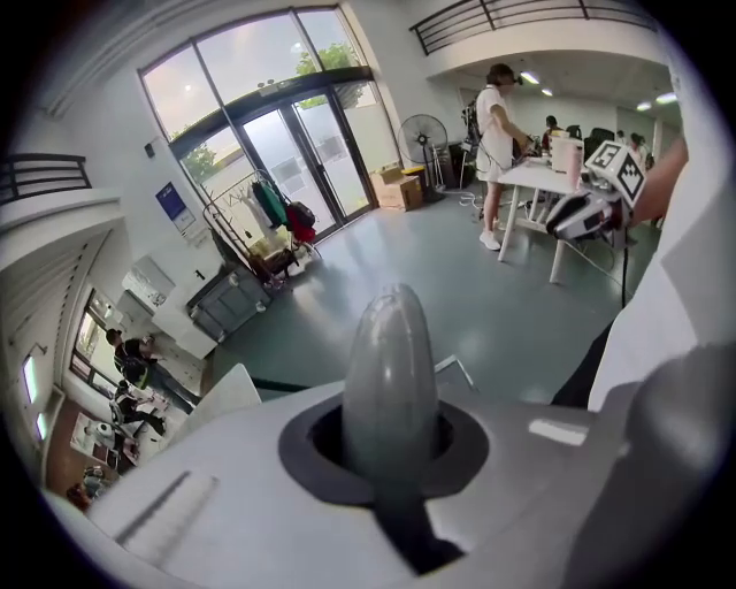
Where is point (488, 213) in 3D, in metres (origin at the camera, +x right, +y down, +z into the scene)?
(1.096, -0.753, 1.374)

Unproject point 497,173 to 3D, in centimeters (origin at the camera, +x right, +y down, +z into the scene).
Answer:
(106.5, -102.0, 110.7)

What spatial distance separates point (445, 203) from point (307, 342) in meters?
2.788

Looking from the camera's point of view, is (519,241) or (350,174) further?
(350,174)

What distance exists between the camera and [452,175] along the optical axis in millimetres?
2675

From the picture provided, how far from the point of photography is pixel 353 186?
112.29 inches

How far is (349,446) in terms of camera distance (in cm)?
7.1

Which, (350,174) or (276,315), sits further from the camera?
(350,174)

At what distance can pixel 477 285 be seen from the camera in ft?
4.157

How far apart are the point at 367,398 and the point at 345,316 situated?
4.929ft

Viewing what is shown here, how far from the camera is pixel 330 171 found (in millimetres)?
2524

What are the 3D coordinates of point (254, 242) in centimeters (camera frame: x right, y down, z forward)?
(-168.5, -74.0, 218.6)

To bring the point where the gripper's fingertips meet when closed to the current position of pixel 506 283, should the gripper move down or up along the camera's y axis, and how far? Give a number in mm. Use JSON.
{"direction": "up", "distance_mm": 130}

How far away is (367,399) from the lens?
68 millimetres

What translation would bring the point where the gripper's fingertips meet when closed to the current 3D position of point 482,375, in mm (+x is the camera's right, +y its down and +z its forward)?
(623, 416, 730)

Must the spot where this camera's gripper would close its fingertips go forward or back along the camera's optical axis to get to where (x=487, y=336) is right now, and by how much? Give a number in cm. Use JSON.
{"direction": "forward", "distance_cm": 86.9}

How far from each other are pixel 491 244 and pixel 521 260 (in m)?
0.323

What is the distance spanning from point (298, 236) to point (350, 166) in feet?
5.156

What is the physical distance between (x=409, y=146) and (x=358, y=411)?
3.818 metres

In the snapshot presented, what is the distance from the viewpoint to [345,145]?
2.400 metres

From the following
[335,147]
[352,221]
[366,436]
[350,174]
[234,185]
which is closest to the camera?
[366,436]

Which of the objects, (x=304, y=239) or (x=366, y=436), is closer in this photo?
(x=366, y=436)

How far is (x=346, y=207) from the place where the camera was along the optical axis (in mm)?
2985

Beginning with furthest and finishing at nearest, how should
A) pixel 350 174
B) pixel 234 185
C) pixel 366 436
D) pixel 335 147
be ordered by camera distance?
pixel 350 174, pixel 335 147, pixel 234 185, pixel 366 436

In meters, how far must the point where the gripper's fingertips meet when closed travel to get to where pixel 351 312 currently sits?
1.469

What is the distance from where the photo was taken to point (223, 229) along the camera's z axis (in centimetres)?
182.4

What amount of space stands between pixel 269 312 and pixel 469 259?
2390 mm
